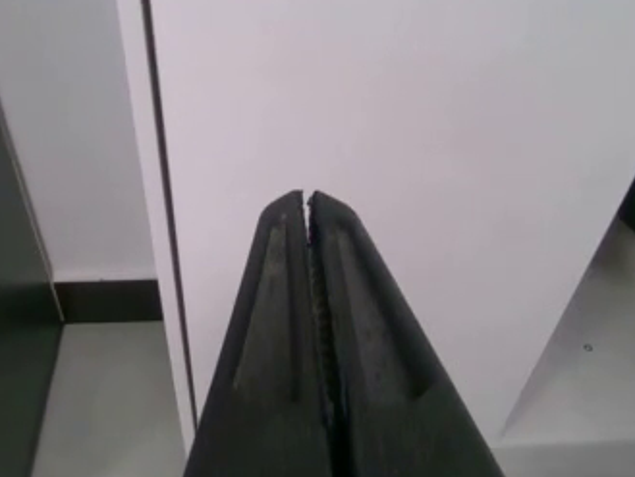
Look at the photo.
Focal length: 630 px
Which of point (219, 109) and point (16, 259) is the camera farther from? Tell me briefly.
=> Point (16, 259) lies farther out.
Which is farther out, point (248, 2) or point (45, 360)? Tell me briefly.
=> That would be point (45, 360).
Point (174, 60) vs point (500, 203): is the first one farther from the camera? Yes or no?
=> No.
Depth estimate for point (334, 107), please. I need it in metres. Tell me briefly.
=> 0.261 metres or so.
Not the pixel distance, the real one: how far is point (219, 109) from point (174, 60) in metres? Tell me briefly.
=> roughly 0.027 metres
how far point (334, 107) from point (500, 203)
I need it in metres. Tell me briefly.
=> Looks like 0.102 metres.
